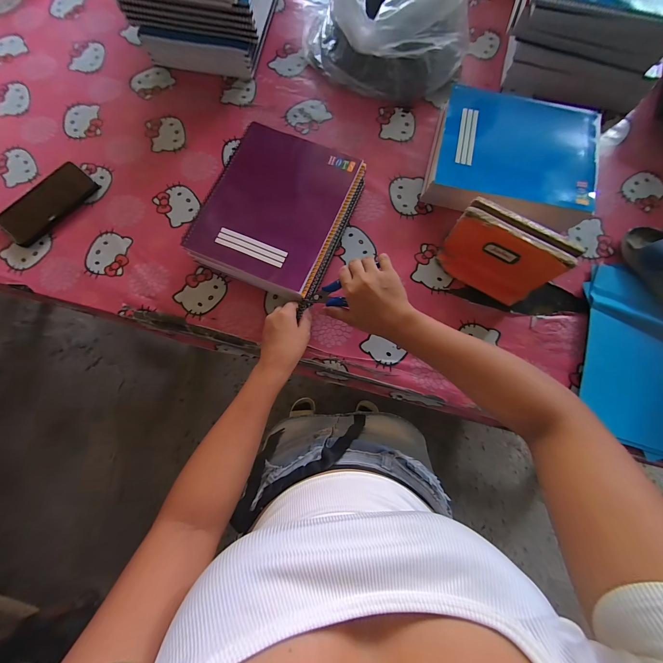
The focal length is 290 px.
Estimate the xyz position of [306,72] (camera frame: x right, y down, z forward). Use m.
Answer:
(-0.051, -0.525, 0.589)

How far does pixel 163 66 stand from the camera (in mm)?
588

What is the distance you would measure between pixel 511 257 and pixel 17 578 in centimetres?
207.5

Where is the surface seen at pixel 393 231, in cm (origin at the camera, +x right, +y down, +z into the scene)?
(11.0, -17.8, 51.5)

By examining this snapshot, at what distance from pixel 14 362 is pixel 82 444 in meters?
0.51

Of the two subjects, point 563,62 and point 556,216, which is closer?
point 556,216

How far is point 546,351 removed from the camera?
1.507 ft

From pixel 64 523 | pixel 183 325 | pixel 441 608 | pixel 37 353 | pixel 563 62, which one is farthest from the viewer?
pixel 37 353

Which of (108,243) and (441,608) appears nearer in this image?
(441,608)

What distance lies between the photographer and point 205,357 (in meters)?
1.28

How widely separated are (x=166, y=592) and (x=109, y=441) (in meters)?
1.39

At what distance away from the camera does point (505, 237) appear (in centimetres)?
40.1

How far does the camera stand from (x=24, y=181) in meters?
0.53

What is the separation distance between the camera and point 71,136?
55.5 centimetres

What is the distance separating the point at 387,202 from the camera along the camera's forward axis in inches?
20.69

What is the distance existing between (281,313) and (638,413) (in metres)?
0.61

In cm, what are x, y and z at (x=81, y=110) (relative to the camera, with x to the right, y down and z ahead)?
(-49.2, -43.5, 57.3)

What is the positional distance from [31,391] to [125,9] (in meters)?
1.54

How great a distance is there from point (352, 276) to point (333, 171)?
8.01 inches

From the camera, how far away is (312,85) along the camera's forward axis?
581 mm

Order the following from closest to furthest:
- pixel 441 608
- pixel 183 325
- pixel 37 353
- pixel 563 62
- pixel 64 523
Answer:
pixel 441 608, pixel 183 325, pixel 563 62, pixel 64 523, pixel 37 353

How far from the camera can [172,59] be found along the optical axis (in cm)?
57.9

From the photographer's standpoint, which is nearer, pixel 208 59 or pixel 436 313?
pixel 436 313
